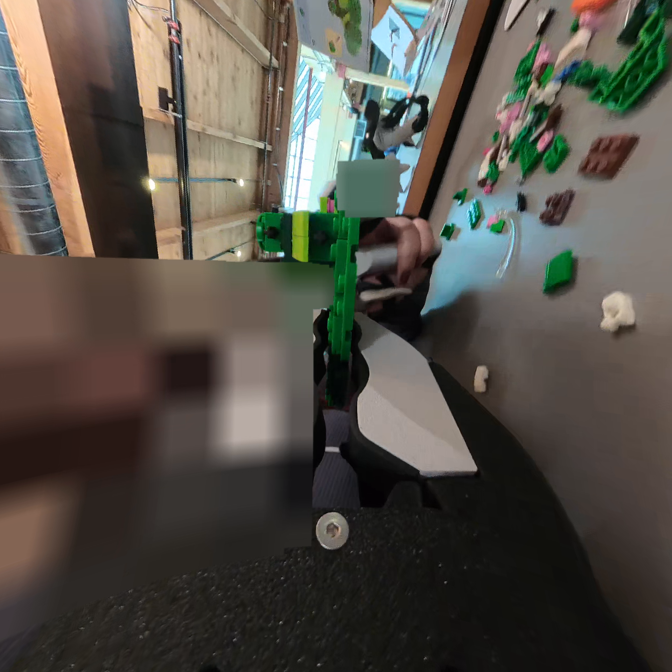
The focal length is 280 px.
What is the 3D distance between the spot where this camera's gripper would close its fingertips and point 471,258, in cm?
19.1

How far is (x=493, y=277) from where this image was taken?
0.21m

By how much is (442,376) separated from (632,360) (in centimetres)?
7.0

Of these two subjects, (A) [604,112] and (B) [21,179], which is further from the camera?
(B) [21,179]

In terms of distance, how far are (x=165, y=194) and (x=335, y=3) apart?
13.296 ft

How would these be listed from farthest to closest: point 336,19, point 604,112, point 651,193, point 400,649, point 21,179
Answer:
point 21,179
point 336,19
point 604,112
point 651,193
point 400,649

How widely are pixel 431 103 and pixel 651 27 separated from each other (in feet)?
1.73

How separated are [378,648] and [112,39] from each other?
2.58 meters

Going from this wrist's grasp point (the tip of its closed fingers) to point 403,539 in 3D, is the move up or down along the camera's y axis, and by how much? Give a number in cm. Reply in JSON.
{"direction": "down", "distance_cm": 4.5}

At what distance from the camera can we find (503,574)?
1.75 inches

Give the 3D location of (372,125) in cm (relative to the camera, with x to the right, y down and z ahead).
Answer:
(7.3, -41.8, 56.0)

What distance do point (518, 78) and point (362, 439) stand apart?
0.35 metres

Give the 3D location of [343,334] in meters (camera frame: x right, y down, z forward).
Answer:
(0.003, 0.000, 0.106)

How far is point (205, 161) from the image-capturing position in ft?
13.59

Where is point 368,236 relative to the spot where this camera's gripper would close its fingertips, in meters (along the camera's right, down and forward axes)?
(0.028, -0.078, 0.105)

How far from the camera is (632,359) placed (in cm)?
9.8

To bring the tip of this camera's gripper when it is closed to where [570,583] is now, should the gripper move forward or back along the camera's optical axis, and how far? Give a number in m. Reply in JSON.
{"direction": "back", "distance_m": 0.096}

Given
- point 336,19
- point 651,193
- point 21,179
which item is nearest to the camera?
point 651,193

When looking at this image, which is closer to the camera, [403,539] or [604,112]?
[403,539]

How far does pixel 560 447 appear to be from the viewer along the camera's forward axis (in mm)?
118

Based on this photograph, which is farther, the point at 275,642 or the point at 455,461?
the point at 455,461

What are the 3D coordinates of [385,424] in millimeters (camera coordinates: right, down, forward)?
(13, 23, 73)

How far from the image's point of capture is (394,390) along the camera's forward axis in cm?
8.3

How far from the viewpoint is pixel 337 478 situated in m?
0.27

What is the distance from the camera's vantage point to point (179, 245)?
3.94m

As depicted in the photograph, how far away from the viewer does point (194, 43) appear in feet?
11.08

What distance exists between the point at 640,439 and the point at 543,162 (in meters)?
0.17
